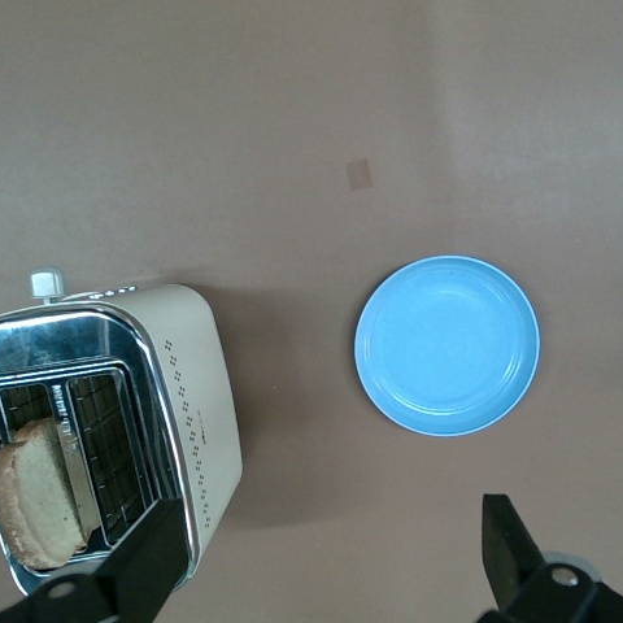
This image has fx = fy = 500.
### If the image were cropped to keep only x < width / 2, would the toaster seen at (123, 364) be cut out?
No

### To come at the toaster seen at (123, 364) from its side facing away from the gripper, should you approach it from its right or left, in the camera's view?
Left

